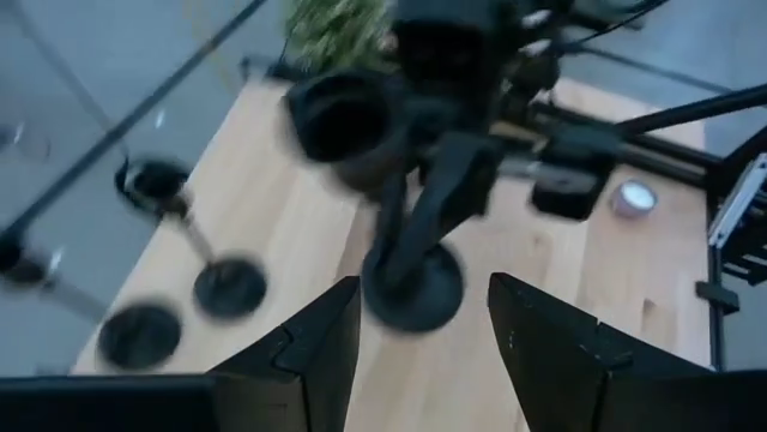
the candle stick holder at (150, 179) ahead of fingertips along the tool axis: 14cm
end effector lateral offset to the candle stick holder at (150, 179): 16cm left
